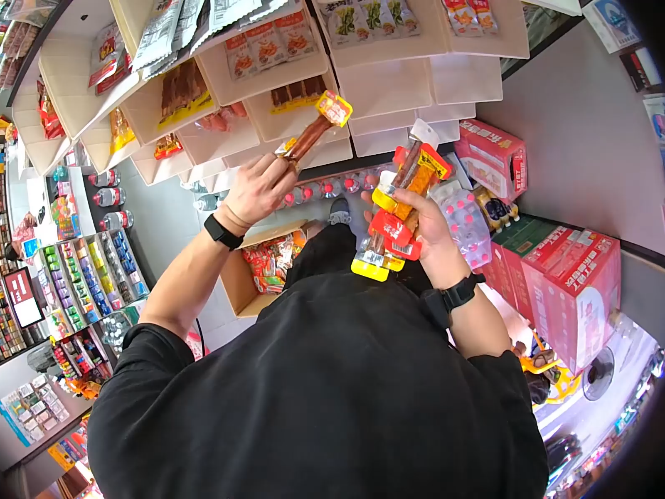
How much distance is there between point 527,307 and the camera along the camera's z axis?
3.060ft

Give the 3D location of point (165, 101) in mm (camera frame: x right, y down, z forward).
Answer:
(-387, -347, 429)

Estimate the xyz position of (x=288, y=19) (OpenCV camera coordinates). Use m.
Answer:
(-0.071, -0.458, 0.349)

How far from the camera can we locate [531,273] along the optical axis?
74.8cm

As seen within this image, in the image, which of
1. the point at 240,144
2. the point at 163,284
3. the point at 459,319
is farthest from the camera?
the point at 240,144

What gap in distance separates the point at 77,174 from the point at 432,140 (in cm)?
215.3

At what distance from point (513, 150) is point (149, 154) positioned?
1254 millimetres

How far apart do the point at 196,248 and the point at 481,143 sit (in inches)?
39.57

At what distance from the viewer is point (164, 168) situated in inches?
25.53

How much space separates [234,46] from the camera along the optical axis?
374mm

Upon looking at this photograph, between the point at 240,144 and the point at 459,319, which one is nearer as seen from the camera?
the point at 459,319

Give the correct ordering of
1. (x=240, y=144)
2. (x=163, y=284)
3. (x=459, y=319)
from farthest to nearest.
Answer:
(x=240, y=144)
(x=459, y=319)
(x=163, y=284)

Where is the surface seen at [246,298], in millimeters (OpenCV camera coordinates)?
(-495, 292, 1414)

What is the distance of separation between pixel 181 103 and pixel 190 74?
7.7 cm

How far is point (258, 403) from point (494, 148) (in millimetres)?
1001

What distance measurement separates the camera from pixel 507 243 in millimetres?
920

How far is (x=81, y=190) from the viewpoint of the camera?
3.620 ft

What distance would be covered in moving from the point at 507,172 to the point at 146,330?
1.085 metres

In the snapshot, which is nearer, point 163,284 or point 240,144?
point 163,284

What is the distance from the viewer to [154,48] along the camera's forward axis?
162mm

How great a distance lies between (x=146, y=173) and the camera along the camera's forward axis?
63.5cm

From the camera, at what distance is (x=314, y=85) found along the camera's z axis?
0.577 metres
